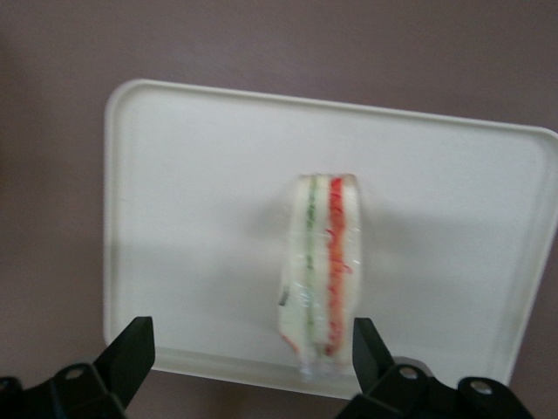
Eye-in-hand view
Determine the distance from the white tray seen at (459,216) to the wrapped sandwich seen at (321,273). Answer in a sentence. distance from the white tray seen at (459,216) to the wrapped sandwich seen at (321,273) is roughly 137 mm
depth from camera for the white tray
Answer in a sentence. The distance from the camera to the white tray is 287 mm.
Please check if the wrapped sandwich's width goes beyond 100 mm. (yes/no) no
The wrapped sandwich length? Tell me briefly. Tip to tip, the wrapped sandwich measures about 158 mm.
